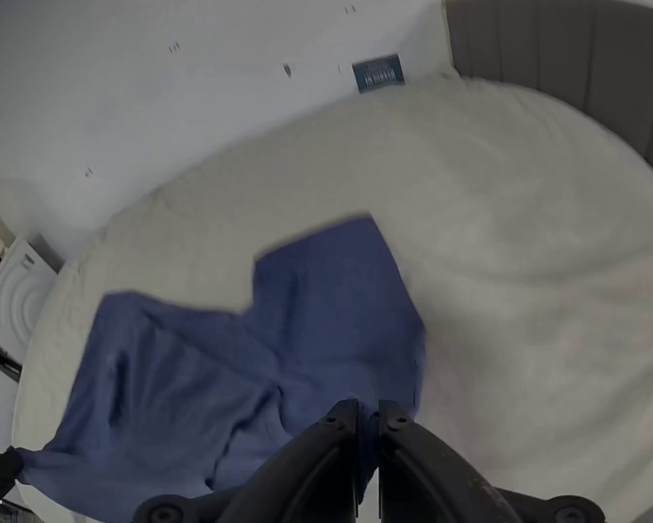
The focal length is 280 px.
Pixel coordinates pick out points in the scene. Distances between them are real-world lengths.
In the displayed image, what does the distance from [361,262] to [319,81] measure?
89.0cm

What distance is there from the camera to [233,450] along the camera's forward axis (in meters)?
0.22

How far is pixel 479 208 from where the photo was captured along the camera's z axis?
30.4 cm

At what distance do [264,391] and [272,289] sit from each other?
0.12 meters

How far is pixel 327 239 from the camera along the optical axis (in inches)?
13.84

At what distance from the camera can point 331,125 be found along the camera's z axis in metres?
0.69

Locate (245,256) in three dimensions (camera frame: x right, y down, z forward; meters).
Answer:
(-0.122, -0.009, 0.413)

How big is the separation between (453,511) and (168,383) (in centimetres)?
36.0

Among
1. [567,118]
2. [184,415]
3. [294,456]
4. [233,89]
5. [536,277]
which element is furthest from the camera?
[233,89]

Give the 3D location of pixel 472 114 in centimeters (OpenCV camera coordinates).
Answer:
(29.4, -32.0, 48.2)

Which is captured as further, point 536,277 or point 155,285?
point 155,285

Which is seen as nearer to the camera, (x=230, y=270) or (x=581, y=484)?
(x=581, y=484)

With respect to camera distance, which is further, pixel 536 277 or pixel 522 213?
pixel 522 213

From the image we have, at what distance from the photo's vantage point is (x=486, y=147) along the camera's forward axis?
384mm

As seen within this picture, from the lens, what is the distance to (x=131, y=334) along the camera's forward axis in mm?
377

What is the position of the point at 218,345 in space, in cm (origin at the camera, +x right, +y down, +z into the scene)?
(-13.3, 9.7, 31.0)

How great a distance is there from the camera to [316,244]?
0.35 meters

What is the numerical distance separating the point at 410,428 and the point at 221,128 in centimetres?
113.9

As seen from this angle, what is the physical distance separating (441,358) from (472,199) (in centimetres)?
21.4

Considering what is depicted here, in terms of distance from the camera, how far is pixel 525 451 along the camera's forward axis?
135 mm

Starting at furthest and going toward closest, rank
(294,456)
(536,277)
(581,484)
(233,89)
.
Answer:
(233,89), (536,277), (581,484), (294,456)

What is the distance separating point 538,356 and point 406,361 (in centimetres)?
11.7

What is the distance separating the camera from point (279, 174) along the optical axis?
0.57m
